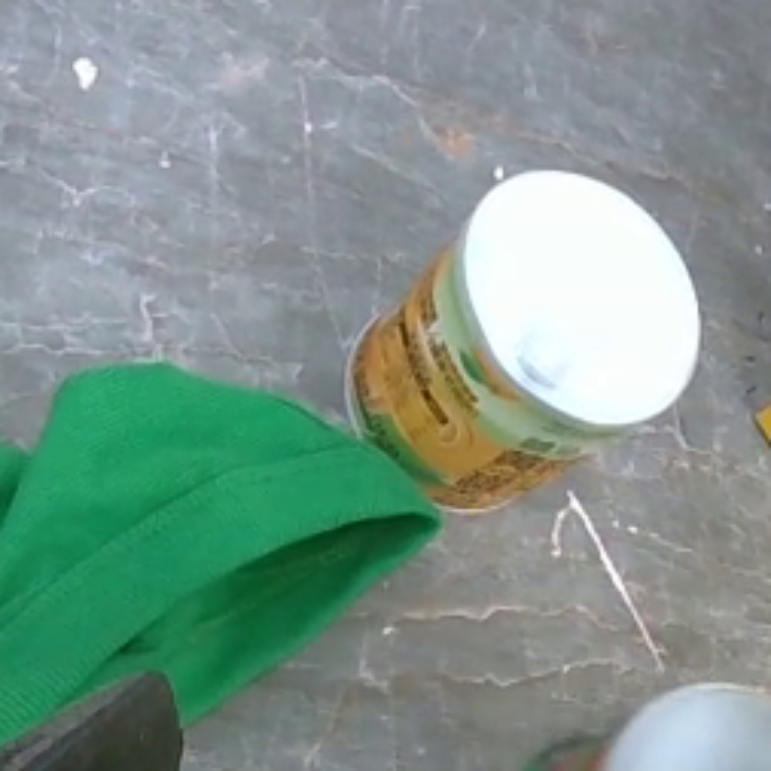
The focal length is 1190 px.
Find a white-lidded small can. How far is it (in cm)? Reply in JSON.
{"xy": [547, 333], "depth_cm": 31.5}
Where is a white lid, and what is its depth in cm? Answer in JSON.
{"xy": [580, 284], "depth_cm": 32.3}
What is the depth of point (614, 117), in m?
0.47
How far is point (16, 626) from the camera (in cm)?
26.5
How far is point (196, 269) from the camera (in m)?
0.36
